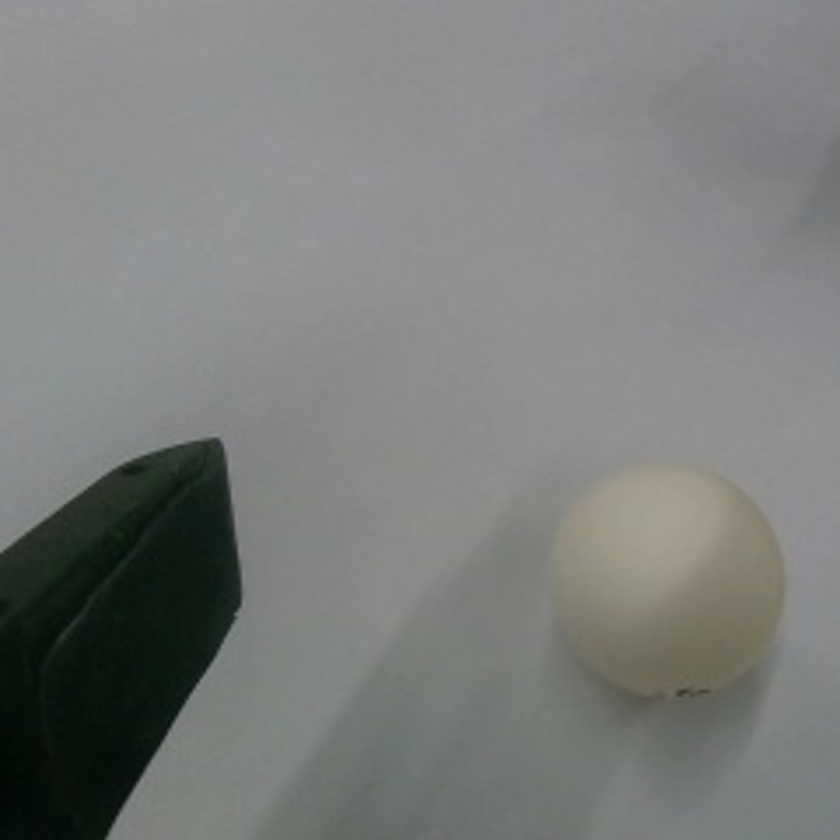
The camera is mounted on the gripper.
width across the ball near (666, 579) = 3.9 centimetres.
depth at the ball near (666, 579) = 12.0 centimetres.
